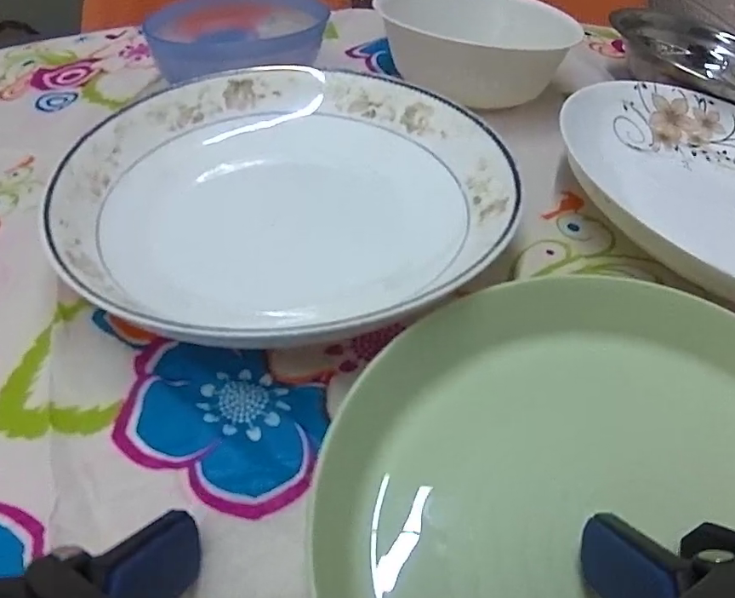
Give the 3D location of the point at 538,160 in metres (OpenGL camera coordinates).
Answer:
(0.083, 0.069, -0.299)

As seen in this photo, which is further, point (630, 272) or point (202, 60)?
point (202, 60)

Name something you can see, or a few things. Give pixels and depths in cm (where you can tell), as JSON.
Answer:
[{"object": "white bowl", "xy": [478, 38]}, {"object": "pale green plate", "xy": [618, 447], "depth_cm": 17.7}, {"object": "blue translucent bowl", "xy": [236, 34]}]

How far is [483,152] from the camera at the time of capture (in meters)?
0.25

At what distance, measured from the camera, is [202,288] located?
21.5 cm

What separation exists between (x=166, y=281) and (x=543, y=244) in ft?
0.48

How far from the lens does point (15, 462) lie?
0.16 metres

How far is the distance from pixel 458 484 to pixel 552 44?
0.28 meters

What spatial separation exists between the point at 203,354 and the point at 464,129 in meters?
0.14

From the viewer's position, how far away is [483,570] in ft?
0.49

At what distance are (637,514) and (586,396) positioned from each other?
1.68 inches

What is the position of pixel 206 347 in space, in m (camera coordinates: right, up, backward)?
(-0.052, -0.015, -0.201)

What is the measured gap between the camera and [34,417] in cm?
17.7

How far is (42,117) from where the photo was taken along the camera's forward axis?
321 mm

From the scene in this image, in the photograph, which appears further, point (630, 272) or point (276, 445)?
point (630, 272)

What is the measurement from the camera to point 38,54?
392 millimetres

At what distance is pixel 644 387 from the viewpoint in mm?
194

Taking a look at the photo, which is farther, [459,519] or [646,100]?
[646,100]
